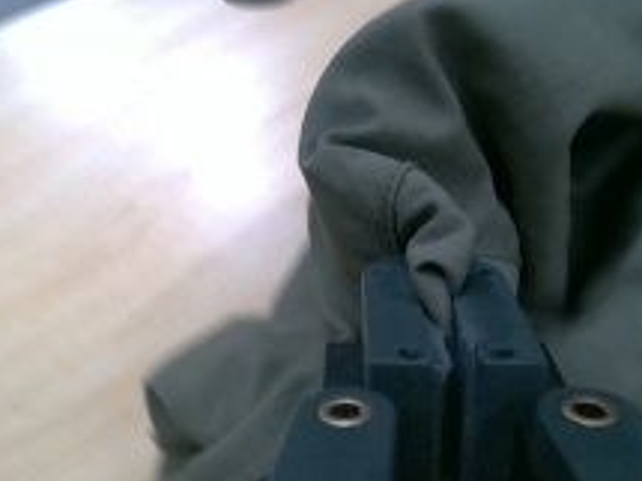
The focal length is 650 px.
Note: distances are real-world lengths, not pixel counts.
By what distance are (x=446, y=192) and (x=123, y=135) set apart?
0.213 metres

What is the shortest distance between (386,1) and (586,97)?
26.5cm

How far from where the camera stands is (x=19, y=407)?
0.192 metres

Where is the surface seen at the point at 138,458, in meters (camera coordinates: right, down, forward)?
(-0.049, 0.060, 0.177)

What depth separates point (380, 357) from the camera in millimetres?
79

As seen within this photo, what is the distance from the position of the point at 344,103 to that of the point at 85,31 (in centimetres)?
29.1

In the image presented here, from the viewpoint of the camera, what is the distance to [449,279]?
0.315ft

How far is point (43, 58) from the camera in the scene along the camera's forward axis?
1.123 ft

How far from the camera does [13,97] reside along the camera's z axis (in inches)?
12.50

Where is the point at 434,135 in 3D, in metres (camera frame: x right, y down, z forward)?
(0.019, -0.017, 0.107)

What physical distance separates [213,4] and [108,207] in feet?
0.561

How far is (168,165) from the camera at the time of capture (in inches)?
10.60

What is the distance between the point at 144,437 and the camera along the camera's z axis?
18.1 centimetres

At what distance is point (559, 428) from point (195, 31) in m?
0.328

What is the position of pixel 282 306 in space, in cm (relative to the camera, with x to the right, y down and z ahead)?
(-1.2, 2.1, 20.8)

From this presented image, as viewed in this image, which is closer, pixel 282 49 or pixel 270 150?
pixel 270 150

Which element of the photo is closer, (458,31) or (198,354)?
(458,31)

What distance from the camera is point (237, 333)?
19.5 cm

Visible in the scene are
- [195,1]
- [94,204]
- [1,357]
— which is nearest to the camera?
[1,357]

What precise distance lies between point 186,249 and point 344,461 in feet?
0.588

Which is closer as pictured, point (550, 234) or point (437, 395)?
point (437, 395)

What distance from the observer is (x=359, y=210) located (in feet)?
0.358

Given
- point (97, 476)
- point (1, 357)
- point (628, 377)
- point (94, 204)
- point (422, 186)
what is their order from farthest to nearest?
point (94, 204) > point (1, 357) > point (97, 476) > point (628, 377) > point (422, 186)
